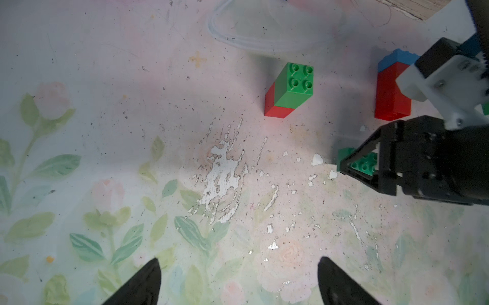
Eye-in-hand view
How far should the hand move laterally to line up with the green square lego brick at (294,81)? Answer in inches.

2.4 in right.

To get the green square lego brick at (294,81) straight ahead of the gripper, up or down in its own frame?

Up.

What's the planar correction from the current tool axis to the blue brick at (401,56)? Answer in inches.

10.1 in right; 4.2 in up.

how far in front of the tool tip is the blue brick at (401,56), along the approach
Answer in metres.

0.251 m.

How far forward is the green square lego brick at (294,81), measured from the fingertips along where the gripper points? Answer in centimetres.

14.3 cm.

